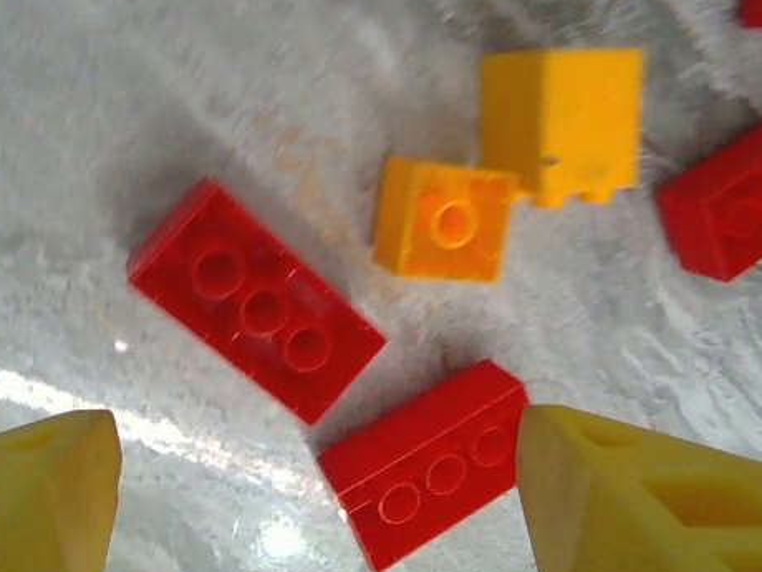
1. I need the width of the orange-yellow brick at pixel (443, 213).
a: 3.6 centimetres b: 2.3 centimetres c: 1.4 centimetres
a: 3.6 centimetres
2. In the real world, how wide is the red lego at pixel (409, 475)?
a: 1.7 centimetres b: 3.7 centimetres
b: 3.7 centimetres
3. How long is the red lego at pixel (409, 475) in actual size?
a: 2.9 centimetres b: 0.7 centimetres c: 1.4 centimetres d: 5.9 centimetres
d: 5.9 centimetres
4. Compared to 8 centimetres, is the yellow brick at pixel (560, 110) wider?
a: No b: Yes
a: No
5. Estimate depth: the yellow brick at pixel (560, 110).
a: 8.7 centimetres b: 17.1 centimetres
b: 17.1 centimetres
